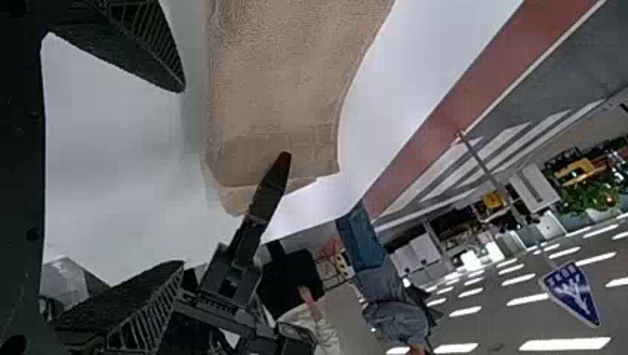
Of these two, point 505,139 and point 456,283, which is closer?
point 505,139

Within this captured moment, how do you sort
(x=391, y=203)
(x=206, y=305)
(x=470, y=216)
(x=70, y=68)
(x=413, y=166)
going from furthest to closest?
(x=470, y=216) > (x=391, y=203) > (x=413, y=166) > (x=206, y=305) > (x=70, y=68)

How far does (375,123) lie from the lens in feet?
1.697

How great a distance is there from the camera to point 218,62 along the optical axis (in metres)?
0.278

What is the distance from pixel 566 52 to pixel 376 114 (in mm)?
3243

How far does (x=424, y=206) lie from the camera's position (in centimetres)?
665.9

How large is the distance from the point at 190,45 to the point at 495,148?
5411mm

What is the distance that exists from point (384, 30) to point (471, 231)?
10068 mm

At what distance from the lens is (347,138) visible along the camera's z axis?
524mm

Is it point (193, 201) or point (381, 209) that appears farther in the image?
point (381, 209)

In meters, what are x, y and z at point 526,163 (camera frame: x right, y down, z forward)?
(4.654, -0.281, 6.977)

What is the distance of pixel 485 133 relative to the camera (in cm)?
394.5

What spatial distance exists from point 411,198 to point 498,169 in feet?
7.688

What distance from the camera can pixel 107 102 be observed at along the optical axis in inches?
11.13

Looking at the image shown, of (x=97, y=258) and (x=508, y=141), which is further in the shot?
(x=508, y=141)

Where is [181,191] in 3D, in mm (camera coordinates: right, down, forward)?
(-192, 22, 462)

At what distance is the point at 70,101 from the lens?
265 millimetres

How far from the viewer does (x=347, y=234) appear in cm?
254.7

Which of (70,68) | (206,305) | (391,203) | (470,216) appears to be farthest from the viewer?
(470,216)

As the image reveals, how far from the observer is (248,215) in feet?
1.137

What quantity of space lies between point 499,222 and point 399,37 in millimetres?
10183

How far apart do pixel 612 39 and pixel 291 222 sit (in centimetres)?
381.4

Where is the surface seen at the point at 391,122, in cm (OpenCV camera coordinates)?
(12.8, -9.0, 53.2)
